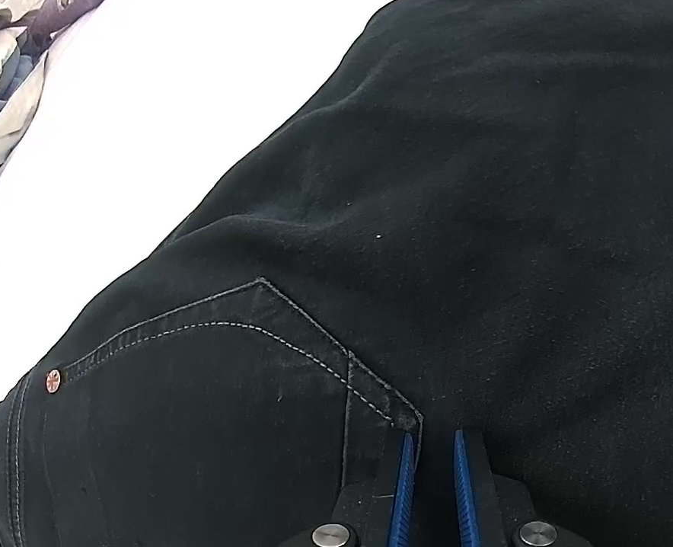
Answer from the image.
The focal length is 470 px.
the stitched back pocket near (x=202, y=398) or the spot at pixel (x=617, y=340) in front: the spot at pixel (x=617, y=340)
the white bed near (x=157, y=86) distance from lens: 0.353 m
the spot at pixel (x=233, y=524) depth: 0.132 m
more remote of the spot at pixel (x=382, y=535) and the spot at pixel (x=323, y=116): the spot at pixel (x=323, y=116)
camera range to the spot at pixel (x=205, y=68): 0.318 m
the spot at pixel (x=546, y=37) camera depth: 0.128 m
